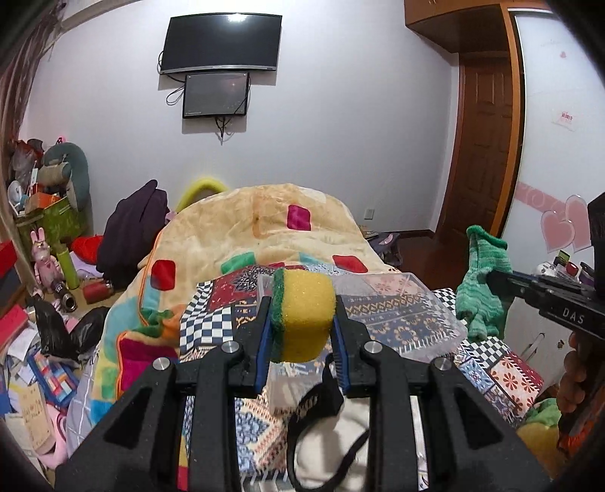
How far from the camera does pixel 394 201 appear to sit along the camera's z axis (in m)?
1.940

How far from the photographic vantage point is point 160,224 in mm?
698

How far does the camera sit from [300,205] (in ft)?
2.617

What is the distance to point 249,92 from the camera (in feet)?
3.961

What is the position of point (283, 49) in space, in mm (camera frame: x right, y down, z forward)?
(-129, -1270, 1114)

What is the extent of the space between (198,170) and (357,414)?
59.98 inches

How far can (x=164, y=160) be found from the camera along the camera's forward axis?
123.0 centimetres

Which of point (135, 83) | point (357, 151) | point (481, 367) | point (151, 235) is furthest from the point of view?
point (357, 151)

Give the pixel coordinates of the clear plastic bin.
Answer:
(408, 306)

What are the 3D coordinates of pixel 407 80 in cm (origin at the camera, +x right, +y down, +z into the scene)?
(86.5, -136.5, 142.9)

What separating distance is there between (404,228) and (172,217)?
6.583 ft

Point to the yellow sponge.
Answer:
(304,314)

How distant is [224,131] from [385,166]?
1260 mm

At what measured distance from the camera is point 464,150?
5.427ft

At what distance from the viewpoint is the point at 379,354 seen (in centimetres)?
7.3

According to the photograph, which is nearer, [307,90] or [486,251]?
[486,251]

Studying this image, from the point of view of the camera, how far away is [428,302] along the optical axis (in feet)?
1.046

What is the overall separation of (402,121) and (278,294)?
1995 mm

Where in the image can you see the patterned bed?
(506, 374)

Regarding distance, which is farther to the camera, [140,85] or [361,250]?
[140,85]
